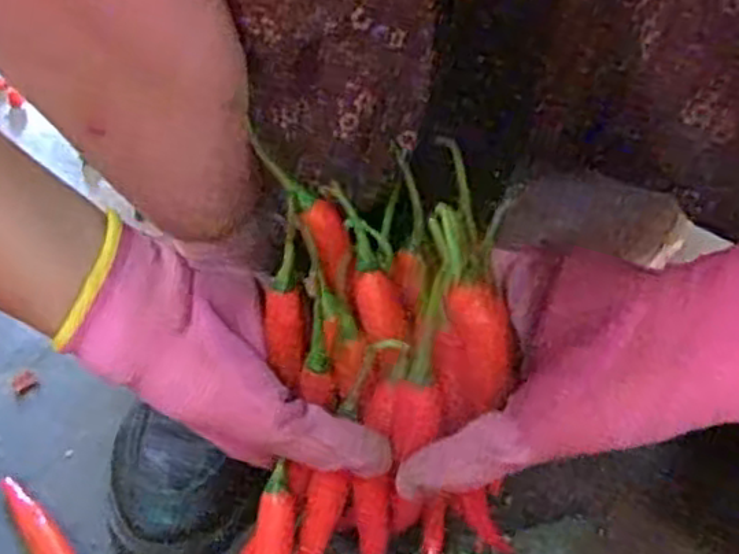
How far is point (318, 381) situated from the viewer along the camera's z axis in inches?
15.29

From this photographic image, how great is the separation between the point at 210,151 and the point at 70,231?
0.302 feet

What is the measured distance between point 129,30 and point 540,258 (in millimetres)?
198

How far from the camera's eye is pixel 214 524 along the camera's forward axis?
43.0 cm

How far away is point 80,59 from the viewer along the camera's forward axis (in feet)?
1.123

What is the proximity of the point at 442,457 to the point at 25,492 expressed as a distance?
0.253 metres

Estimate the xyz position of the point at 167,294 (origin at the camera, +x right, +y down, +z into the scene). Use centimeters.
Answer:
(-8.2, 0.7, 34.7)

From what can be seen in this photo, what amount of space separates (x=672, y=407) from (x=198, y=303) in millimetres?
182

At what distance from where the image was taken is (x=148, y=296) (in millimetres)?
343

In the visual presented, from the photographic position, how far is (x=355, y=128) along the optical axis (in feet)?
1.242

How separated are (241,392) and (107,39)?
0.149 m

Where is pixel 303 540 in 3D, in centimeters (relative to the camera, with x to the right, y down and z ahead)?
(-3.1, 12.4, 39.6)

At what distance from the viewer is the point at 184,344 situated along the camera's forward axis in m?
0.346

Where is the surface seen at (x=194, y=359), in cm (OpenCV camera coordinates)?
(-7.2, 3.4, 34.6)

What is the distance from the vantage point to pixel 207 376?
34.6cm

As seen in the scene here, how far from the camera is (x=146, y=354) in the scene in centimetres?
34.0

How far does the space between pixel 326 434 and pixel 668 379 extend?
132 millimetres

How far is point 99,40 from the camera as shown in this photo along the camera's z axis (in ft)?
1.109
